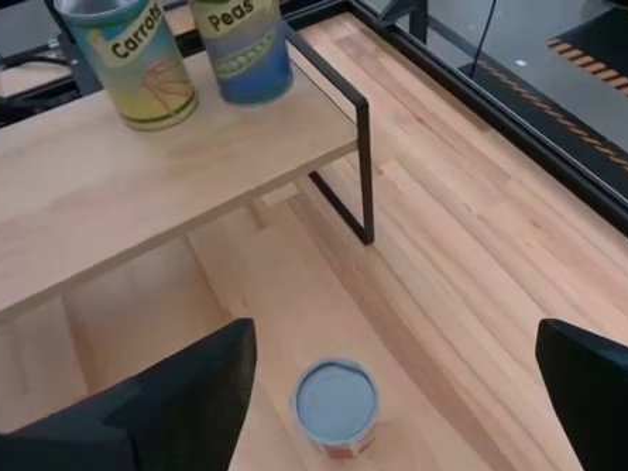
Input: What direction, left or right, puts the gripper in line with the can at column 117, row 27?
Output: Looks like left.
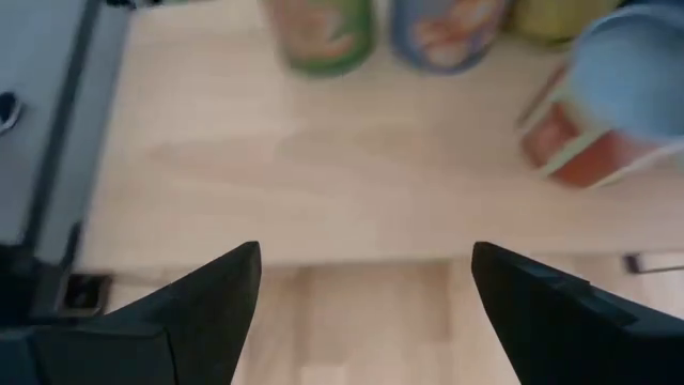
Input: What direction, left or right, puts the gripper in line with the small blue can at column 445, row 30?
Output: Looks like right.
